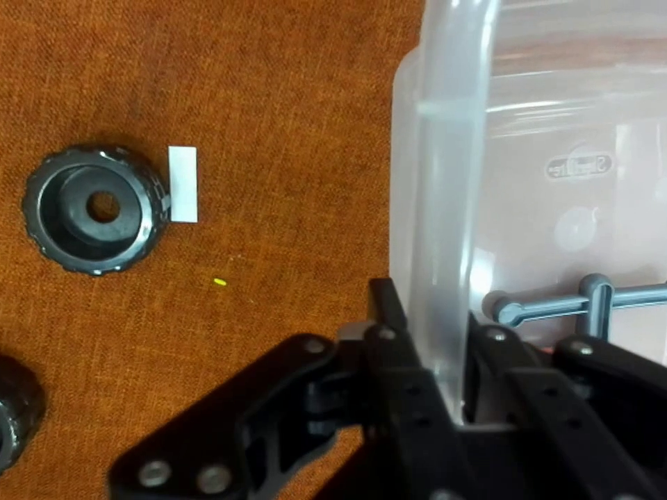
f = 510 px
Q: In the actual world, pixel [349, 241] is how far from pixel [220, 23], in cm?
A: 12.6 cm
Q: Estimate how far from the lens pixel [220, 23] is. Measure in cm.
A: 24.5 cm
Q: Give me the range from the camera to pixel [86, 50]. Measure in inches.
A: 9.3 in
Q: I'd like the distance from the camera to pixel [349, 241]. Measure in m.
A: 0.278 m
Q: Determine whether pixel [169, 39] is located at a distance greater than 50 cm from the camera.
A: no
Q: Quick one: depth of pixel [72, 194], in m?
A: 0.244 m
